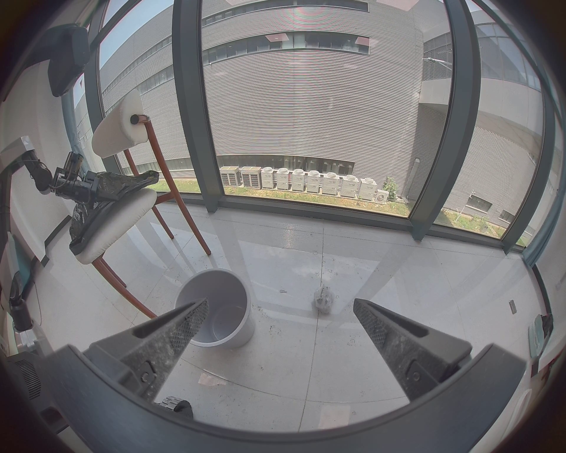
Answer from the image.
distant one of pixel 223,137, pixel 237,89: pixel 223,137
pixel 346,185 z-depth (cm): 89.5
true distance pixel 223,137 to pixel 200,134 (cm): 15.0
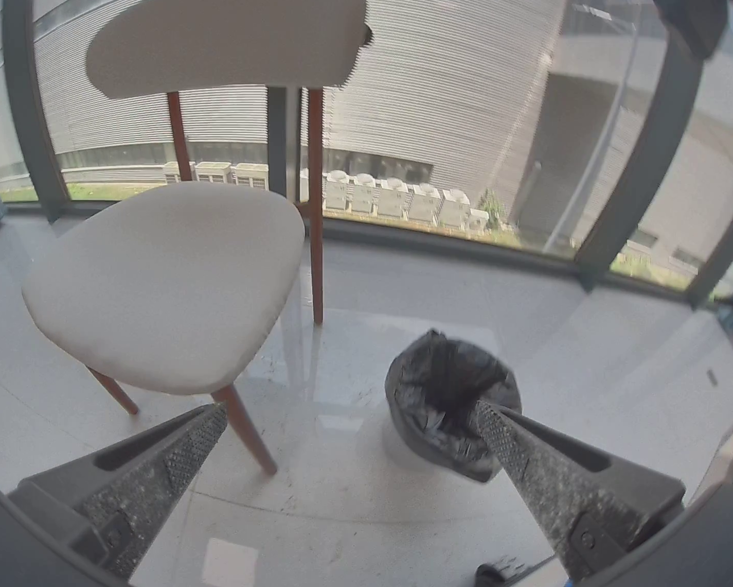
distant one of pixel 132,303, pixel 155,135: pixel 155,135
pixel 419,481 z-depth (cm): 51.6
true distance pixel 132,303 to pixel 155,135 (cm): 110.4
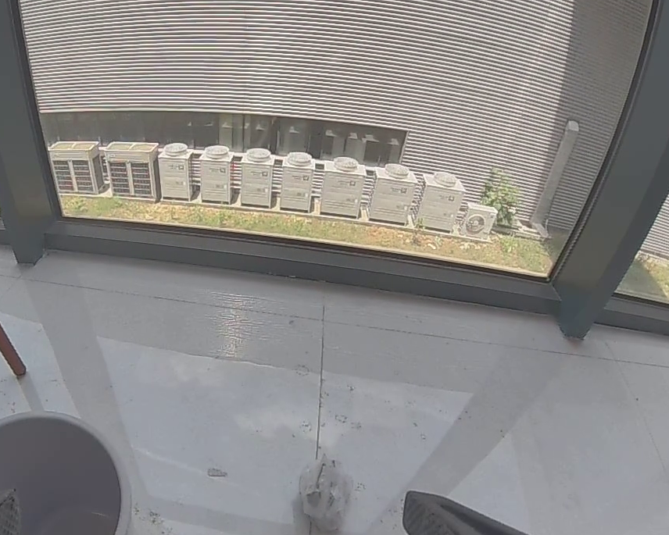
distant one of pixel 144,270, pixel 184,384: pixel 144,270
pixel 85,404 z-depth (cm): 61.4
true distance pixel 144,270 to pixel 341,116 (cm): 60.2
